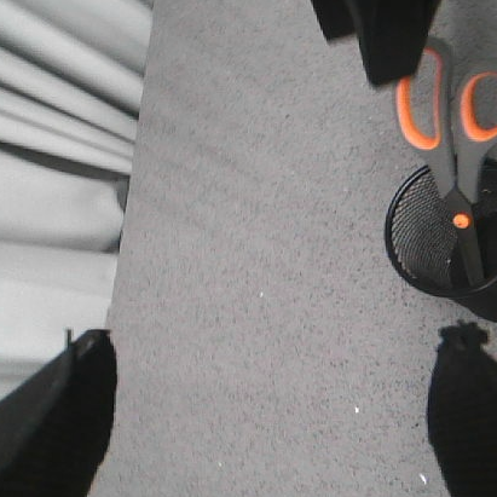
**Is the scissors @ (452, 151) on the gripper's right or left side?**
right

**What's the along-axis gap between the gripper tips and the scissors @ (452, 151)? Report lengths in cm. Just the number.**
24.2

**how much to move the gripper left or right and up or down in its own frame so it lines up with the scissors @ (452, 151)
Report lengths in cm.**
10.8 right; 2.2 down

